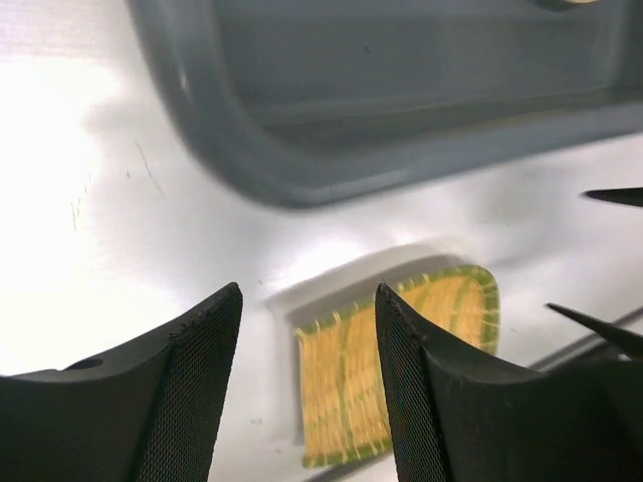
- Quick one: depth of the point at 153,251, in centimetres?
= 25.0
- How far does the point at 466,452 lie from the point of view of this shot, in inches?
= 2.4
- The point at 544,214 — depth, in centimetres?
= 43.3
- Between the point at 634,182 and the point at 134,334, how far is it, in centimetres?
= 60.3
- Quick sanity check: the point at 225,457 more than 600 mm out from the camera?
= No
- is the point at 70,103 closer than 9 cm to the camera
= No
